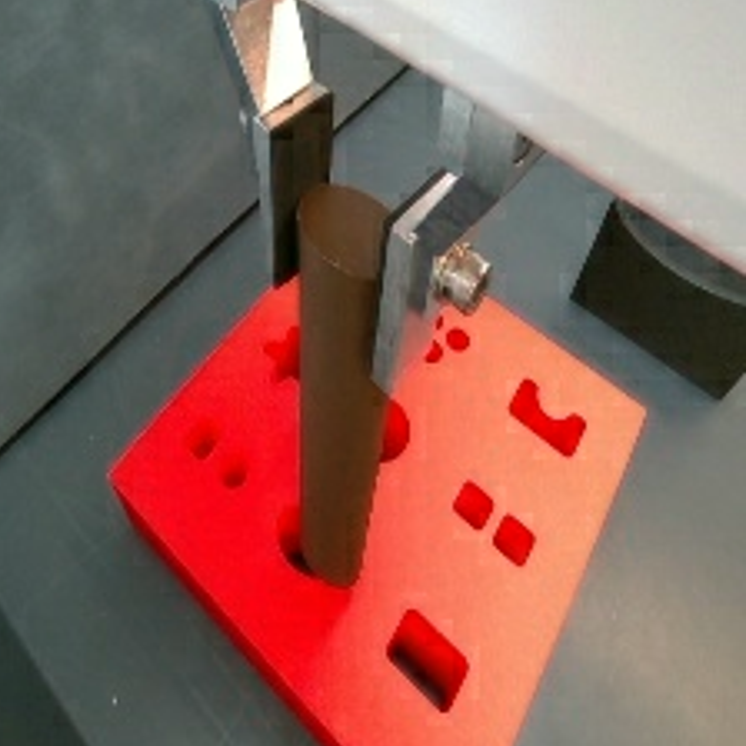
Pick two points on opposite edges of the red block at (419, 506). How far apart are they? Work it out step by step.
Actual size ≈ 23.3 cm
Edges: (268, 675), (559, 350)
Size in pixels = sqrt((559 - 268)^2 + (675 - 350)^2) = 436 px
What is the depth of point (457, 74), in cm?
7.4
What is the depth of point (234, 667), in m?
0.299
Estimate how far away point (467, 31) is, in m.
0.070
